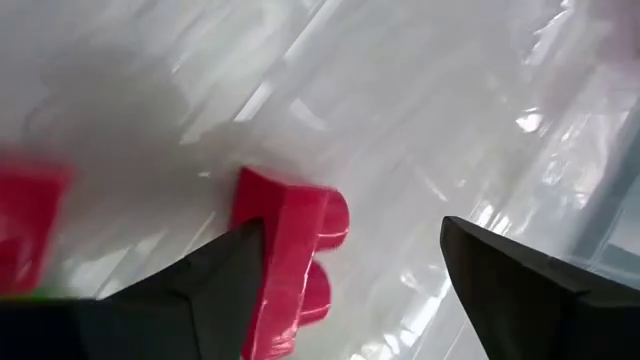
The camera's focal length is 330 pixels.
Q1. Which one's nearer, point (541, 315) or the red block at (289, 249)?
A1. point (541, 315)

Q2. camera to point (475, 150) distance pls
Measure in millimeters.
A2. Its depth is about 210 millimeters.

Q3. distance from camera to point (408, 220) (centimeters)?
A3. Somewhere near 19.0 centimeters.

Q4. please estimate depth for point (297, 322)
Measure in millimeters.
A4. About 116 millimeters.

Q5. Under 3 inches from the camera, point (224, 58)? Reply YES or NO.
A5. NO.

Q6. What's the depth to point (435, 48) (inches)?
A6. Depth: 6.7 inches.

